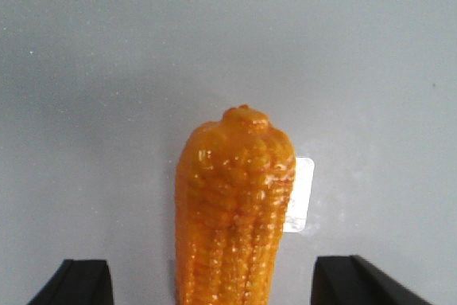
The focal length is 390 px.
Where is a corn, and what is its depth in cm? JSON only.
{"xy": [234, 171], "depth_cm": 13.1}
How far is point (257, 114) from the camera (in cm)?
13.5
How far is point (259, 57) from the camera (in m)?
0.16
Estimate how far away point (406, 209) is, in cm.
18.5
